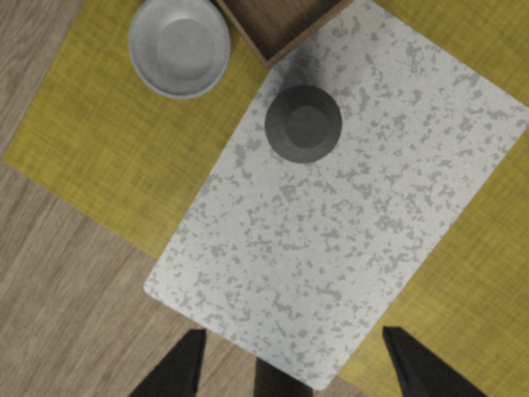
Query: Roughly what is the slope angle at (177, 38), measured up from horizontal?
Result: 0°.
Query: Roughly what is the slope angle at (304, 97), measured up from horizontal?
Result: 55°.
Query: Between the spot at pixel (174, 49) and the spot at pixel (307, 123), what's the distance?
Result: 194 mm.
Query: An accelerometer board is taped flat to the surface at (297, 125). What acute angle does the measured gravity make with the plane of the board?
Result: 90°.
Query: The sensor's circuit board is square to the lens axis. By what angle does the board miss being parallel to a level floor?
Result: 13°.
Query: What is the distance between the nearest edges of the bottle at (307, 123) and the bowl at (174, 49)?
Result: 54 mm.
